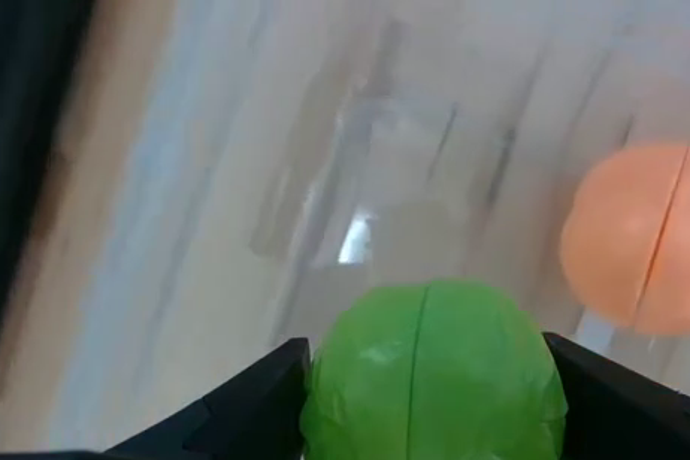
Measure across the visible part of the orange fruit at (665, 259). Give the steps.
True span ≈ 4.8 cm
Opposite edges: (656, 333), (680, 144)
Span in the image = √((680 - 656)² + (333 - 144)²) = 191 px
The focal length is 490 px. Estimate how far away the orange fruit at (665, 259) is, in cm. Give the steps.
Depth = focal length · true span / span in the image = 490 · 4.8 / 191 = 12.3 cm
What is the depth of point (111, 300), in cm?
17.0
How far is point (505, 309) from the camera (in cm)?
8.7
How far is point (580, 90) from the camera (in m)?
0.157
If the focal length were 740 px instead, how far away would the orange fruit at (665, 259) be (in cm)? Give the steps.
Depth = focal length · true span / span in the image = 740 · 4.8 / 191 = 18.6 cm
